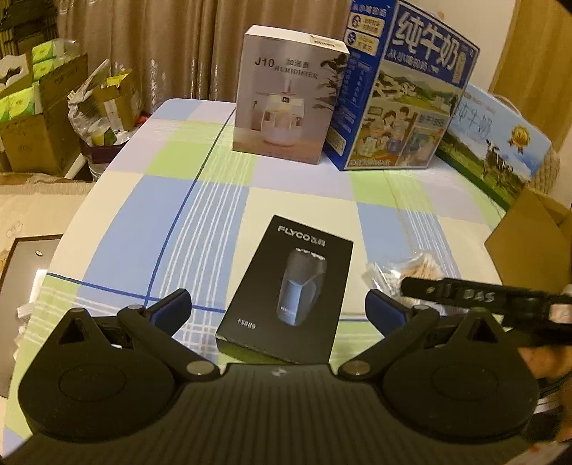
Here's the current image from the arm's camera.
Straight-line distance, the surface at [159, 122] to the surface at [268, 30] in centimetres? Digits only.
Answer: 25.6
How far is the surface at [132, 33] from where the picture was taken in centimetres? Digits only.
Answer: 95.4
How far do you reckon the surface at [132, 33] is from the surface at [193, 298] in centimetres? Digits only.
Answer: 146.1
